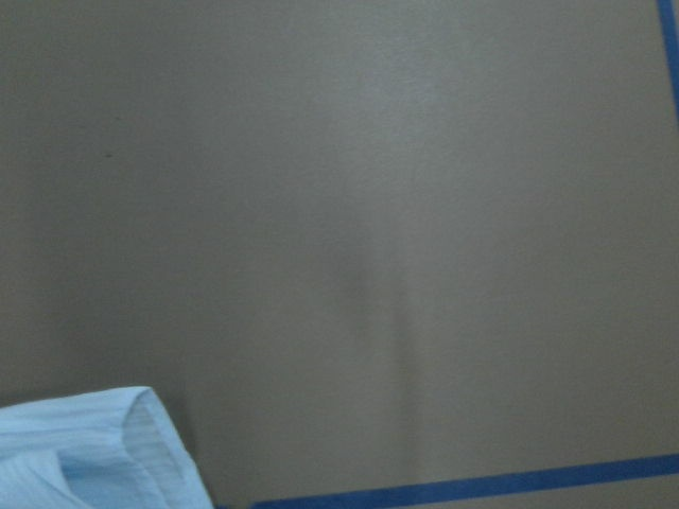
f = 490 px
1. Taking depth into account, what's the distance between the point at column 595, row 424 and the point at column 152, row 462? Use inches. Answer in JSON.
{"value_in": 8.8}
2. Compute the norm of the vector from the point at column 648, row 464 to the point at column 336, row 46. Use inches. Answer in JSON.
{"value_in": 11.0}
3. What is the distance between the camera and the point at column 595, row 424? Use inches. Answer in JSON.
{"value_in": 10.0}
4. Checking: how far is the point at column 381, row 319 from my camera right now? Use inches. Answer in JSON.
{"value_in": 10.0}
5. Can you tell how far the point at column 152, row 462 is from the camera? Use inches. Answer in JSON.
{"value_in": 9.2}
